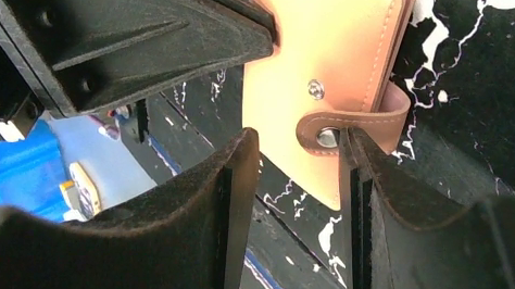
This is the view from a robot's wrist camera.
In this image, the card holder @ (x=340, y=8) sits on the gripper's right.
The approach-axis offset between the TCP and the card holder @ (x=340, y=8) is 33 millimetres.
